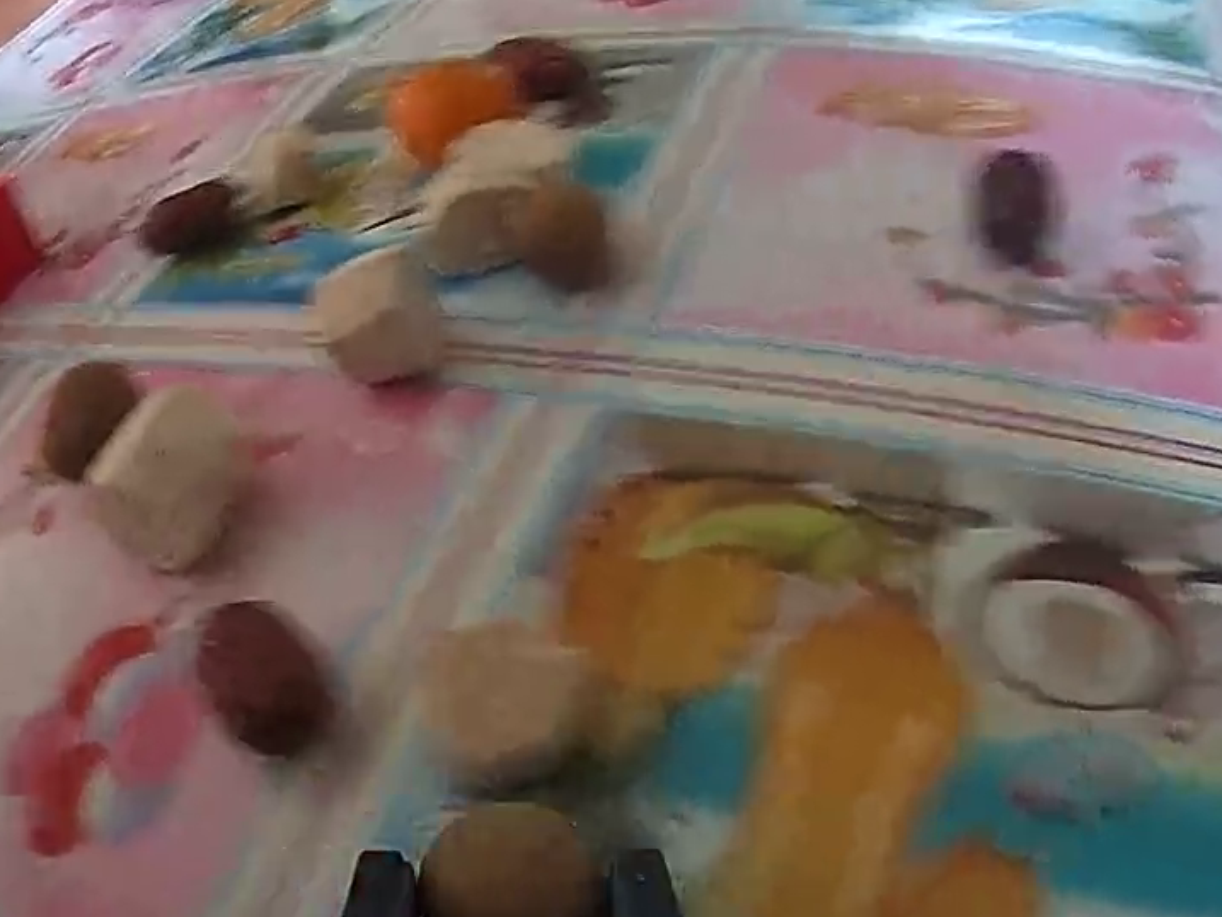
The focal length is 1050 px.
Imagine arms parked at each side of the frame. Which arm, left or right, would need to stretch more to reach the dark red date? right
If the dark red date were nudged slightly rightward in the image, would it get farther sideways from the round brown fruit located at (510,887)? no
